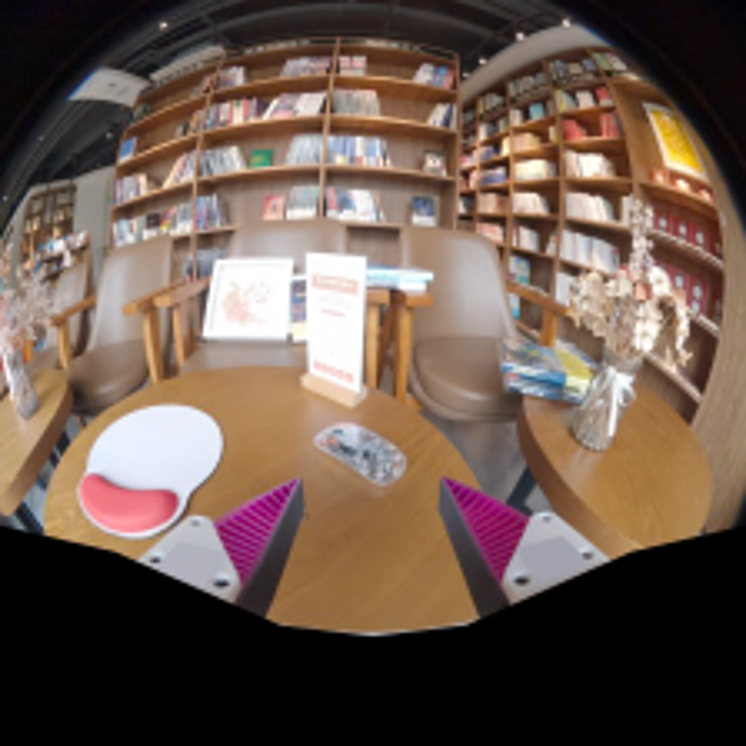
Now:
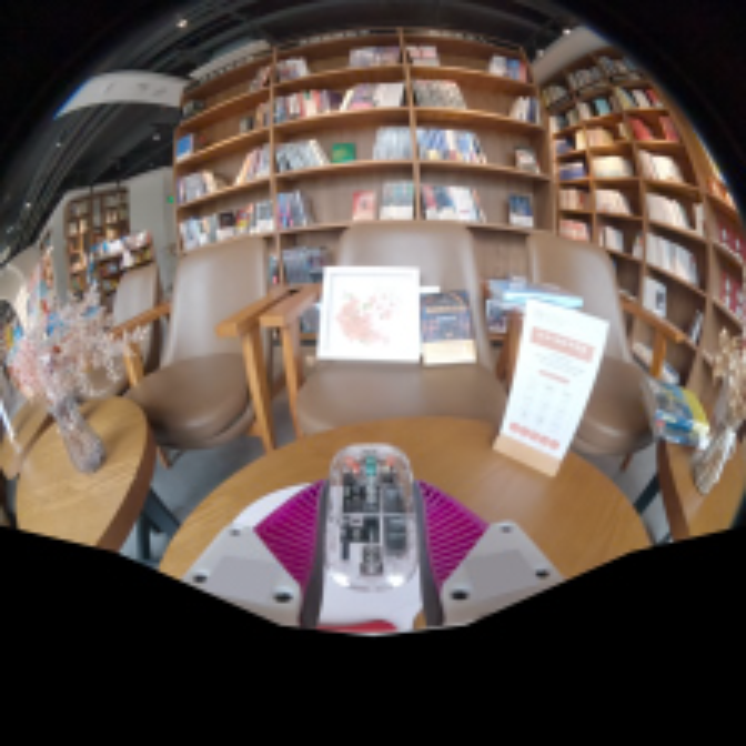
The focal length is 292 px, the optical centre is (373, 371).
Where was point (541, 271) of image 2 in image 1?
[411, 257]
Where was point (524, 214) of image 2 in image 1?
[426, 215]
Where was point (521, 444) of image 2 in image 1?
[322, 380]
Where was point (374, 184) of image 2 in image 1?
[285, 188]
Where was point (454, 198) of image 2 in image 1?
[355, 200]
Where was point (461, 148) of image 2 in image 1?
[368, 153]
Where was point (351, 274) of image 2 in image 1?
[236, 265]
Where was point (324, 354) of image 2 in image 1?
[209, 334]
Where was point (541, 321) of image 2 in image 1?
[320, 268]
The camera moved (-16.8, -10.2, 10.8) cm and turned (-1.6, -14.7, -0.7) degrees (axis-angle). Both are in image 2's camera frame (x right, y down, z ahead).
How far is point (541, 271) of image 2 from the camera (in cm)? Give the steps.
In image 1: (411, 257)
Lens distortion: too large to triangulate
Depth ≈ 81.4 cm
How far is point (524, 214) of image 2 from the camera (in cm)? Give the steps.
In image 1: (426, 215)
Lens distortion: too large to triangulate
Depth ≈ 152.7 cm
